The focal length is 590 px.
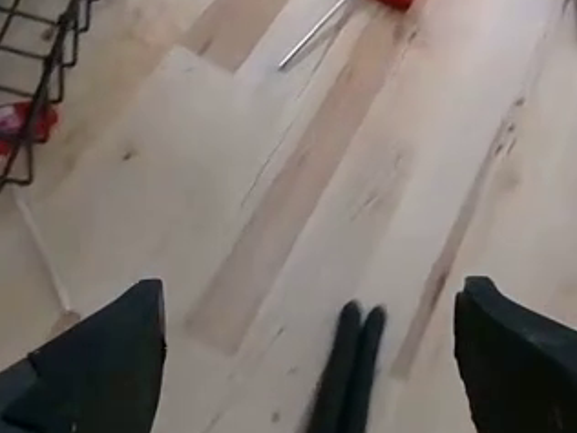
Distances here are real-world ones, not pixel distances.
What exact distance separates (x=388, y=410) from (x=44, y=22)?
0.308 meters

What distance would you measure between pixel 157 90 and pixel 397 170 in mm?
158

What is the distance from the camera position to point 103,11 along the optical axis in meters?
0.382

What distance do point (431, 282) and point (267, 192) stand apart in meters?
0.109

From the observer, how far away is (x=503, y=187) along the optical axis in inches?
15.30

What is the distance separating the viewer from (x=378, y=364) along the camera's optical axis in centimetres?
32.0

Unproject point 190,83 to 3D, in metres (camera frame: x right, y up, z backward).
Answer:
(-0.062, 0.085, -0.372)

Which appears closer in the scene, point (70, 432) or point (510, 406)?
point (70, 432)

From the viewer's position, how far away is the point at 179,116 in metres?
0.360

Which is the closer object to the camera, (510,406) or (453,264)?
(510,406)

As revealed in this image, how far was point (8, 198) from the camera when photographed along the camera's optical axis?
31.4cm

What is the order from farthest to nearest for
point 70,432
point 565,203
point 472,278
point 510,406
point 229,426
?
point 565,203 → point 472,278 → point 229,426 → point 510,406 → point 70,432

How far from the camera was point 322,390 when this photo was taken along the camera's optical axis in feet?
0.995

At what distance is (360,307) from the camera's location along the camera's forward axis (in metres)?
0.330

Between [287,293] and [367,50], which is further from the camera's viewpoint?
[367,50]

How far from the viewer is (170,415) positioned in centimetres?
28.6

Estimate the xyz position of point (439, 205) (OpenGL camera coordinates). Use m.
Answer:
(0.093, 0.007, -0.372)

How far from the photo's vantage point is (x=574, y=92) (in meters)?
0.440

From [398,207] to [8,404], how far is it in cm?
32.1

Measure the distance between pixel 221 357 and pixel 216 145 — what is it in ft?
0.418

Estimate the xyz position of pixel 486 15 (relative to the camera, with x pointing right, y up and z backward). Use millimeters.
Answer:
(151, 154, -456)

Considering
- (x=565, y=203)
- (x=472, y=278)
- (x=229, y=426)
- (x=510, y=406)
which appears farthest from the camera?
(x=565, y=203)

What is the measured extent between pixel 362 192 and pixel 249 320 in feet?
0.355
